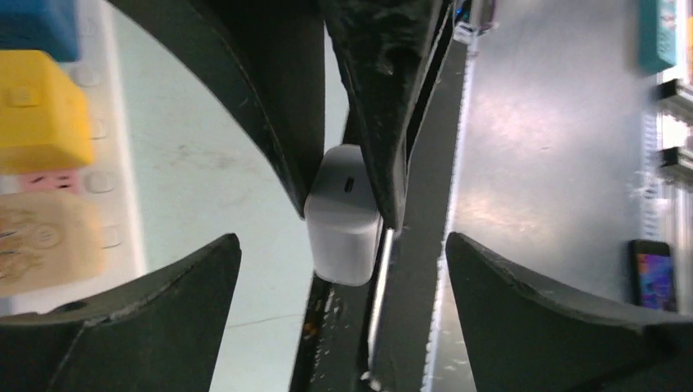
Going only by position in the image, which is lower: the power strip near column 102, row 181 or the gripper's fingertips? The gripper's fingertips.
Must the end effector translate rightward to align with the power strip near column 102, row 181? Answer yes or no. No.
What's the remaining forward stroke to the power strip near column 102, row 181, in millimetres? Roughly 96 millimetres.
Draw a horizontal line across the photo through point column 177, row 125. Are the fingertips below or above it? Below.
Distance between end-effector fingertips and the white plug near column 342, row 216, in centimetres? Roughly 2.9 centimetres.
